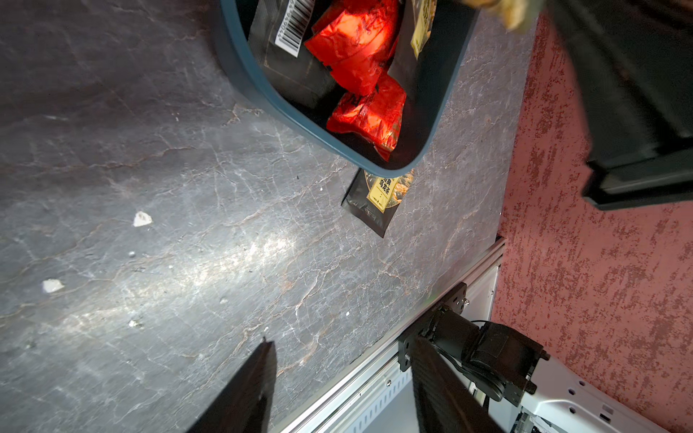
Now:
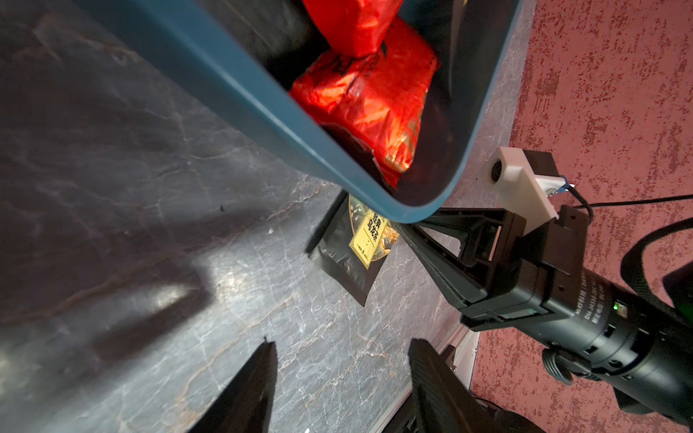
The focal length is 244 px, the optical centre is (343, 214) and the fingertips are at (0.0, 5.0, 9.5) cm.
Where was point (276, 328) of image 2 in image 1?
[327, 245]
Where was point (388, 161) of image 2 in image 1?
[383, 146]
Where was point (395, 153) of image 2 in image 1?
[386, 142]
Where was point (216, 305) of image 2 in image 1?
[297, 228]
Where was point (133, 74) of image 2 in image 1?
[261, 119]
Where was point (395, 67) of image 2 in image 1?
[383, 96]
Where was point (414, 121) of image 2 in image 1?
[396, 123]
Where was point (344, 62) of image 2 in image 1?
[356, 98]
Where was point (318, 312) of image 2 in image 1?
[351, 239]
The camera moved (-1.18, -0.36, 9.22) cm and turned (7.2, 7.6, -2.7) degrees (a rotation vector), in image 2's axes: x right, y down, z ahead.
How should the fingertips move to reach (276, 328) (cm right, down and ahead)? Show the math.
Match in image 1: (327, 245)
Lens distortion: small
Without the rotation = (327, 245) rotated by (-7.2, -7.6, 2.7) degrees = (291, 276)
Disparity in y = 276 - 328 = -52 px
Pixels from centre = 276 - 214 = 62 px
Depth = (focal length × move down - pixels from centre × move ahead) / disparity = (244 × (-0.36) - 62 × 9.22) / (-52) = (-87.84 - 571.64) / (-52) = -659.48 / (-52) = 12.7 cm
Right of the camera ≈ -3.5 cm
Down from the camera ≈ 5.6 cm
From the fingertips = (right, down, depth) - fingertips = (-3.5, 5.6, 12.7) - (0.0, 5.0, 9.5) = (-3.5, 0.6, 3.2) cm
Between the fingers? no
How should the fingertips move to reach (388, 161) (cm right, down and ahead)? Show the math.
Match in image 1: (383, 146)
Lens distortion: small
Without the rotation = (383, 146) rotated by (-7.2, -7.6, 2.7) degrees = (352, 180)
Disparity in x = 352 - 388 = -36 px
Pixels from centre = 352 - 343 = 9 px
Depth = (focal length × move right - pixels from centre × move ahead) / disparity = (244 × (-1.18) - 9 × 9.22) / (-36) = (-287.92 - 82.98) / (-36) = -370.9 / (-36) = 10.3 cm
Right of the camera = (x - centre x) × depth / focal length = (388 - 343) × 10.3 / 244 = 1.9 cm
Down from the camera = (y - centre y) × depth / focal length = (161 - 214) × 10.3 / 244 = -2.2 cm
From the fingertips = (right, down, depth) - fingertips = (1.9, -2.2, 10.3) - (0.0, 5.0, 9.5) = (1.9, -7.2, 0.8) cm
Between the fingers? no
